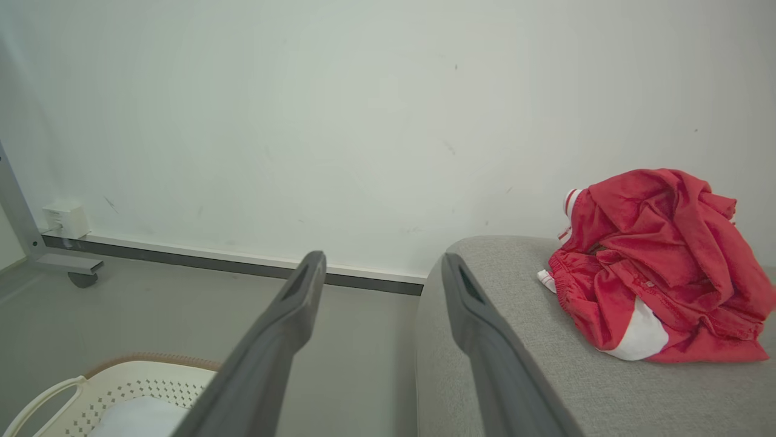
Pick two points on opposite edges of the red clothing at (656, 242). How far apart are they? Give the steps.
Real span: about 18.3 cm
Endpoints: (656, 169), (656, 361)
Span in pixels = 361 - 169 = 192 px
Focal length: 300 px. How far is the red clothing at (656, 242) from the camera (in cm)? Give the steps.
Depth = focal length * real span / span in pixels = 300 * 18.3 / 192 = 28.6 cm
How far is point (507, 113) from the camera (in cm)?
62.6
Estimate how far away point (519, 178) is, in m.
0.690
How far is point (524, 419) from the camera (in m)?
0.056
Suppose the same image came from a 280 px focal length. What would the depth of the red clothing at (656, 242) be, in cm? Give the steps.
Depth = focal length * real span / span in pixels = 280 * 18.3 / 192 = 26.7 cm
